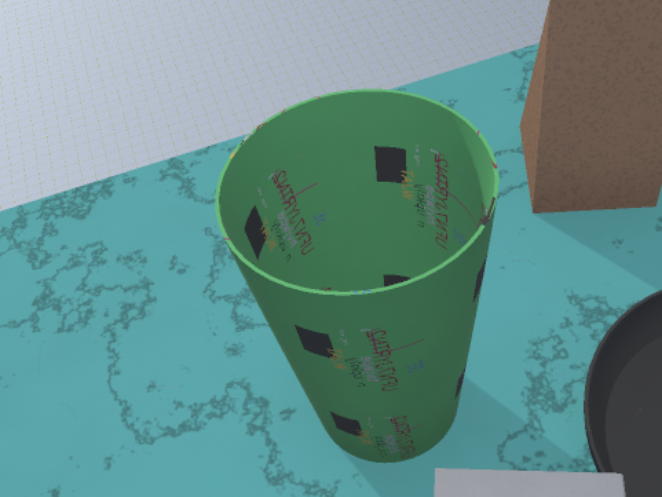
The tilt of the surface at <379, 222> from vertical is 6 degrees.
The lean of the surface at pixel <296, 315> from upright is 5 degrees.
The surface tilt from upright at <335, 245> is 6 degrees.
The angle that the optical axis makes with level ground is 49 degrees.
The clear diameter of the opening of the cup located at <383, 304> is 7.6cm.
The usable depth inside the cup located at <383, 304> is 11.4cm.
